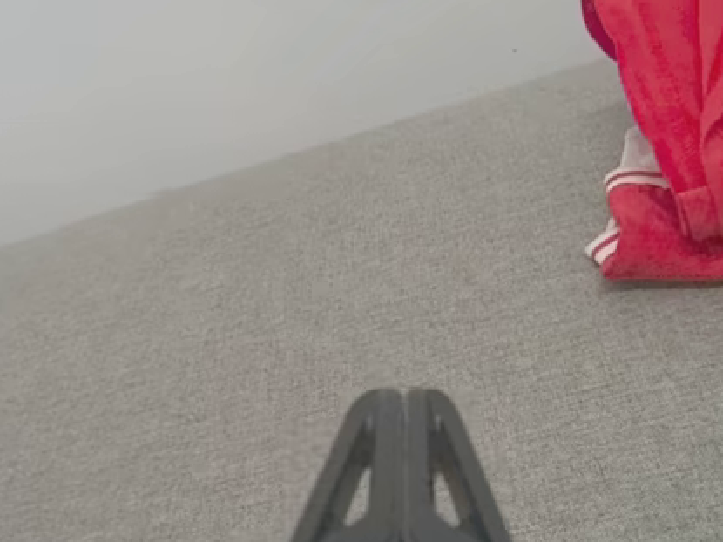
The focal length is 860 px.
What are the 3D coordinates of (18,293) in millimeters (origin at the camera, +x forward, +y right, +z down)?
(409, -160, 11)

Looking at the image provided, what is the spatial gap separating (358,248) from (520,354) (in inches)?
3.73

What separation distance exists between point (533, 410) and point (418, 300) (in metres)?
0.067

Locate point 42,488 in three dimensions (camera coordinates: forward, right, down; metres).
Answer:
(0.278, -0.101, 0.069)

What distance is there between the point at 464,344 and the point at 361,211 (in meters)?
0.105

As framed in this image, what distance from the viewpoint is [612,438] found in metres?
0.221

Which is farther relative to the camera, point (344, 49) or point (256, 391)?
point (344, 49)

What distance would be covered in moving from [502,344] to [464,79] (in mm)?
394

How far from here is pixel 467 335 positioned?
0.879 feet

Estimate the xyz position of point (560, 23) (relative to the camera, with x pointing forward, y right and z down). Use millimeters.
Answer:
(597, 139, -173)

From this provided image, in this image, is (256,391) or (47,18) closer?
(256,391)

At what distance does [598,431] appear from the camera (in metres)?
0.224

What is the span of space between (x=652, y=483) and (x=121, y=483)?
157 millimetres

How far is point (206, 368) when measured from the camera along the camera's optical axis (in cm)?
29.9

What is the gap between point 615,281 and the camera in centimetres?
26.7

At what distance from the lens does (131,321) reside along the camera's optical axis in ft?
1.121

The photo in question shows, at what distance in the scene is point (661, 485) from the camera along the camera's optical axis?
0.207m

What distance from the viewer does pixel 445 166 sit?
368 mm

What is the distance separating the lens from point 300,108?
0.632 metres

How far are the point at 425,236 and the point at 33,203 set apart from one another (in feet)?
1.473
